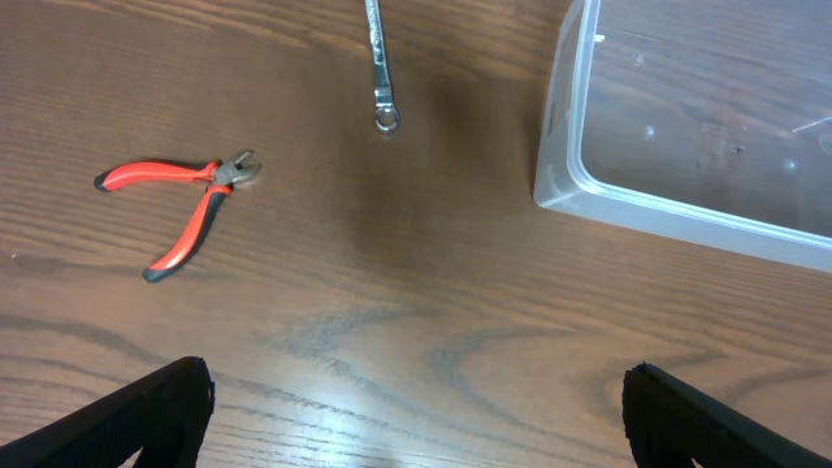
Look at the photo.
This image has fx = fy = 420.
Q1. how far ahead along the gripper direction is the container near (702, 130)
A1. 26.7 cm.

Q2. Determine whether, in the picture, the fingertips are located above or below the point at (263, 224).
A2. Below.

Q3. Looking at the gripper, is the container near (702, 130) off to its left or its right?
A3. Right.

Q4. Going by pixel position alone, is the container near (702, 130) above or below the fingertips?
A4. Above.

